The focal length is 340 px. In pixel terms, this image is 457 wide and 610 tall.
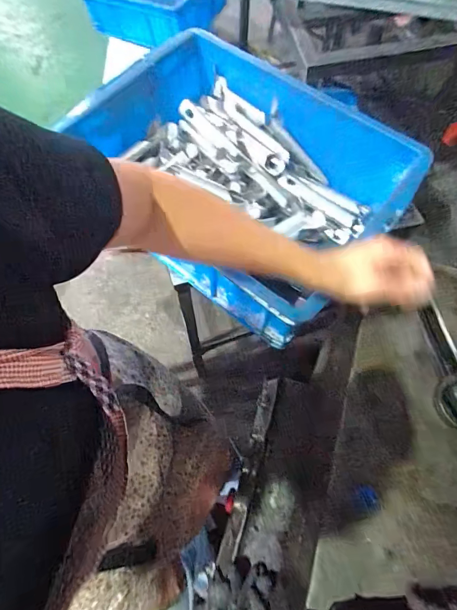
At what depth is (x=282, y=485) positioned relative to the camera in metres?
0.575

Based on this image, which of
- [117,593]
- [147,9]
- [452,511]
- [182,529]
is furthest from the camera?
[147,9]

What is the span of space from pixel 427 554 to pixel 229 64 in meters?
0.769

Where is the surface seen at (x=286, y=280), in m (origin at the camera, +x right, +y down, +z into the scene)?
(0.072, -0.031, 0.433)

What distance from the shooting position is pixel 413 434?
0.415 metres

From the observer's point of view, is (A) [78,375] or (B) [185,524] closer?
(A) [78,375]

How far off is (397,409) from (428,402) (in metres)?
0.037

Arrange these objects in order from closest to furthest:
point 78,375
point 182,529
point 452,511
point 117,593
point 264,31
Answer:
1. point 78,375
2. point 452,511
3. point 117,593
4. point 182,529
5. point 264,31

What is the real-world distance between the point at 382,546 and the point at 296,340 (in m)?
0.810

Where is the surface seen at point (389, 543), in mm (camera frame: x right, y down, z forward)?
(176, 260, 377)

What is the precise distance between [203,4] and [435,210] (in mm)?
1153

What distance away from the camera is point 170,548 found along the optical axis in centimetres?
53.2

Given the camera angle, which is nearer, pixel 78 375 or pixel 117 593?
pixel 78 375

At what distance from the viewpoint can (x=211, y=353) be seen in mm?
1242

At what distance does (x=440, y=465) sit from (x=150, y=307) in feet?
3.466

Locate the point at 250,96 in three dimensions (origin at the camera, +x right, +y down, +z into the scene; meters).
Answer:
(0.041, -0.387, 0.640)

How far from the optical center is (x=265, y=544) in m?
0.533

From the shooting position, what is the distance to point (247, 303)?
1.767ft

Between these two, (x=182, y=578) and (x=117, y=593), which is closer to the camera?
(x=117, y=593)

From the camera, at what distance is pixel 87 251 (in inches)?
10.08

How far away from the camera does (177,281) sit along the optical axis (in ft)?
2.015

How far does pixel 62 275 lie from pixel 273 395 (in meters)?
0.502

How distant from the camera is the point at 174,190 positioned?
1.041 ft
